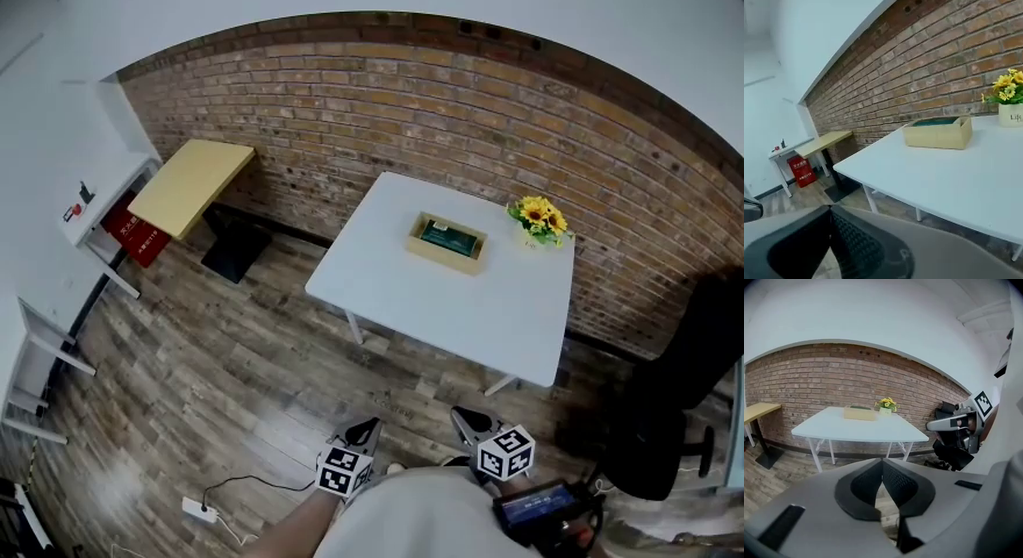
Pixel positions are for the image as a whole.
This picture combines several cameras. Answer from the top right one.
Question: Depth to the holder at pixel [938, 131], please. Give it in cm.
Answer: The holder at pixel [938, 131] sits about 49.2 cm away.

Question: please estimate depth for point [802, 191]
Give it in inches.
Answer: 76.2 in or so.

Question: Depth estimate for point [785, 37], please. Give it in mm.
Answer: It's roughly 1461 mm from the lens.

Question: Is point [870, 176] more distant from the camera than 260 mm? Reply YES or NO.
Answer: YES

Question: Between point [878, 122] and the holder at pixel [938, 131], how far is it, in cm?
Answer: I get 76.2 cm.

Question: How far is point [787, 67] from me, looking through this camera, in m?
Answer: Depth: 1.866 m.

